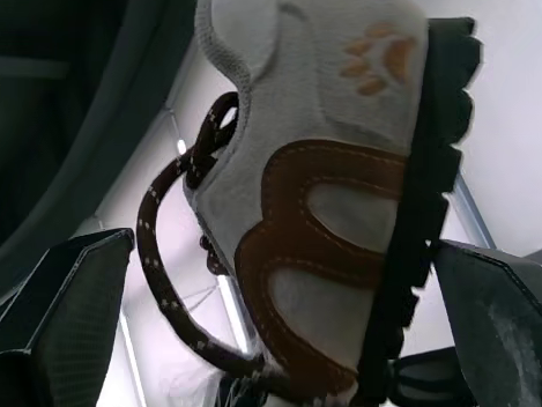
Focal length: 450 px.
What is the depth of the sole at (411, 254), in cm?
10.5
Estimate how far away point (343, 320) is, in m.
0.10
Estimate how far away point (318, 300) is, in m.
0.10
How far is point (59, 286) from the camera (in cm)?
7.3
